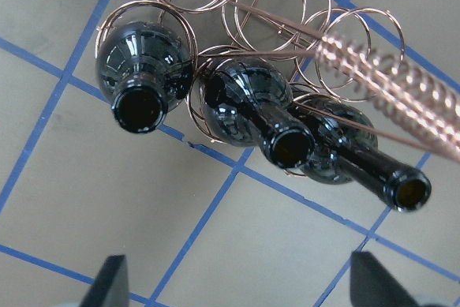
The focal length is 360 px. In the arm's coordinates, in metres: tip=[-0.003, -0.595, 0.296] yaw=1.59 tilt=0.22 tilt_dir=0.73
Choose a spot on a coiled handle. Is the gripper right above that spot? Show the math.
Coiled handle: at (397, 92)
Where the gripper would land: (185, 114)
Offset right in the image ≈ 0.123 m
Offset up in the image ≈ 0.058 m
Image right, in the arm's axes = (cos(yaw), sin(yaw)) = (cos(1.59), sin(1.59)) = (-0.019, 1.000)
Image up, in the arm's axes = (-sin(yaw), cos(yaw)) = (-1.000, -0.019)
Move = offset right × image right + offset up × image up = 0.123 × (-0.019, 1.000) + 0.058 × (-1.000, -0.019) = (-0.060, 0.122) m
New position = tip + move = (-0.003, -0.595) + (-0.060, 0.122) = (-0.063, -0.473) m
Distance to move = √((-0.060)² + 0.122²) = 0.136 m
Lined up (within 0.02 m)? 0.136 ≥ 0.02, so no
